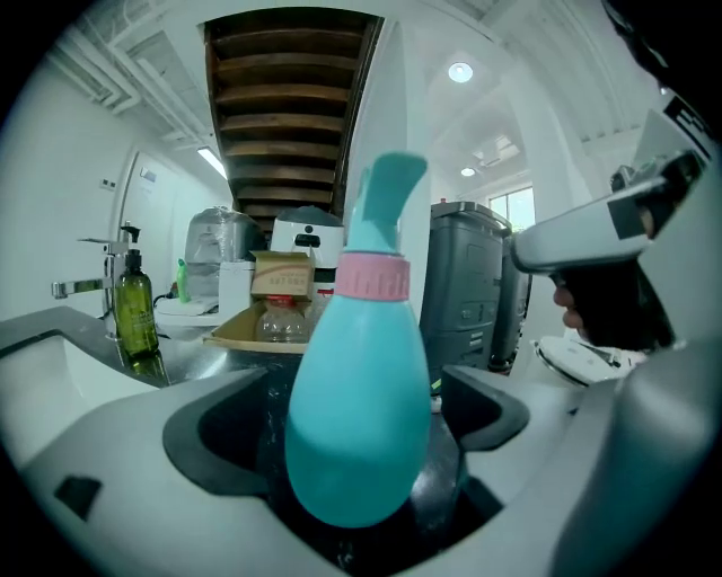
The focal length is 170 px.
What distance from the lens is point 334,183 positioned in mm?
1667

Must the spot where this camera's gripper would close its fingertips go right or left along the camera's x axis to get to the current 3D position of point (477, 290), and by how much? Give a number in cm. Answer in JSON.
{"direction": "right", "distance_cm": 54.0}

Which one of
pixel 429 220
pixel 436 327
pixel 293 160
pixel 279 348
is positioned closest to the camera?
pixel 279 348

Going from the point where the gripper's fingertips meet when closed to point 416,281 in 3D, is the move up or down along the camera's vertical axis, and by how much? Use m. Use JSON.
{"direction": "up", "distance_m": 0.074}

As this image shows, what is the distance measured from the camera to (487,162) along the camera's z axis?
4556mm

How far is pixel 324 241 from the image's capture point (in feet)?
3.62

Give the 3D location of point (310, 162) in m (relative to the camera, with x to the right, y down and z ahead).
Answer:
(-0.537, -1.322, 1.522)

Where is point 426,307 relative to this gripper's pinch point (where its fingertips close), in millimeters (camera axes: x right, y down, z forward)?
(286, 35, 625)

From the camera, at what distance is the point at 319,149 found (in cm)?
137.6

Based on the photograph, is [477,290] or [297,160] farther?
[297,160]

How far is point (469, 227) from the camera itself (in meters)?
0.67

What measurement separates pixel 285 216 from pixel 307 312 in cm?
67.9

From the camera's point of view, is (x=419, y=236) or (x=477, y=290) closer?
(x=419, y=236)

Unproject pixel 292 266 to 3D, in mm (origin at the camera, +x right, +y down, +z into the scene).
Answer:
(-364, -112, 858)

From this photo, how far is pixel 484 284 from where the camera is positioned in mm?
727

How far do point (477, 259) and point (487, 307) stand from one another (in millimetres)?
260

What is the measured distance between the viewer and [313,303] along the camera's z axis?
2.879ft

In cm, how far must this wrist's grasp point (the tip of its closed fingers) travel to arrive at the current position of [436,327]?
68.7

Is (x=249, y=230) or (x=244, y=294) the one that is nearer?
(x=244, y=294)

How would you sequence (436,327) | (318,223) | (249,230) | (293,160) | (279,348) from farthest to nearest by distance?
(293,160), (249,230), (318,223), (436,327), (279,348)

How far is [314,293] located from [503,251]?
133.7 cm

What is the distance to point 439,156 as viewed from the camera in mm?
5194

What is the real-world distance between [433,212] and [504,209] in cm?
766.9

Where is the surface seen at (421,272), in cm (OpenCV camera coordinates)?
(18.6, -4.8, 51.3)

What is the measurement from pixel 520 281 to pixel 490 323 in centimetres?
56.7

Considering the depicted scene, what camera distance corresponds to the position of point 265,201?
183.0 cm

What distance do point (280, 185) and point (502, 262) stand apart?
2.33 meters
